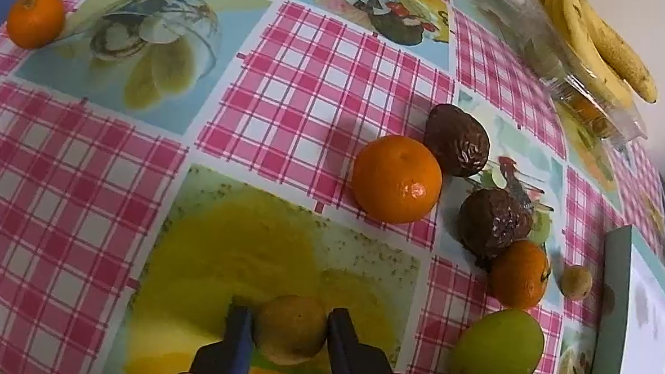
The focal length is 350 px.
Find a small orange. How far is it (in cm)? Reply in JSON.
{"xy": [397, 178], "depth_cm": 13.0}
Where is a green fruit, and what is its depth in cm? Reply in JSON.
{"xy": [498, 354], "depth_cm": 11.5}
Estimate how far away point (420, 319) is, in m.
0.15
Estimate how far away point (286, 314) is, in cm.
11.3
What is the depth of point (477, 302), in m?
0.16
